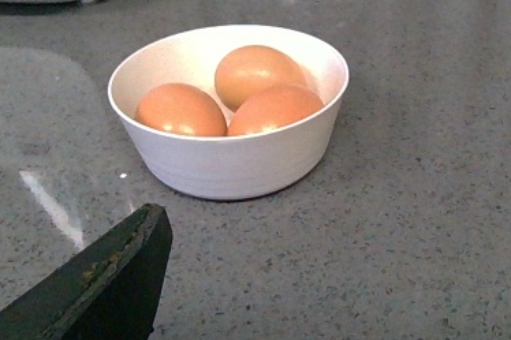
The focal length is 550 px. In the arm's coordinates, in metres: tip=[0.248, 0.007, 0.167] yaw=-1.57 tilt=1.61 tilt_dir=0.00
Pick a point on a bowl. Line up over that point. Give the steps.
Bowl: at (224, 167)
Spot straight below the gripper: below the image
Offset right in the image ≈ -0.058 m
Offset up in the image ≈ 0.118 m
Image right, in the arm's axes = (cos(yaw), sin(yaw)) = (cos(-1.57), sin(-1.57)) = (0.001, -1.000)
Image up, in the arm's axes = (-sin(yaw), cos(yaw)) = (1.000, 0.001)
Move = offset right · image right + offset up · image up = -0.058 · (0.001, -1.000) + 0.118 · (1.000, 0.001) = (0.118, 0.058) m
Target = tip + move = (0.248, 0.007) + (0.118, 0.058) = (0.366, 0.065) m
Distance to move = √(0.118² + 0.058²) = 0.131 m
Lined up already (within 0.02 m)? 0.131 ≥ 0.02, so no
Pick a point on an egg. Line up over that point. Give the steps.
Egg: at (182, 109)
Spot straight below the gripper: below the image
Offset right in the image ≈ -0.081 m
Offset up in the image ≈ 0.143 m
Image right, in the arm's axes = (cos(yaw), sin(yaw)) = (cos(-1.57), sin(-1.57)) = (0.001, -1.000)
Image up, in the arm's axes = (-sin(yaw), cos(yaw)) = (1.000, 0.001)
Move = offset right · image right + offset up · image up = -0.081 · (0.001, -1.000) + 0.143 · (1.000, 0.001) = (0.143, 0.081) m
Target = tip + move = (0.248, 0.007) + (0.143, 0.081) = (0.391, 0.088) m
Distance to move = √(0.143² + 0.081²) = 0.164 m
Lined up already (within 0.02 m)? 0.164 ≥ 0.02, so no
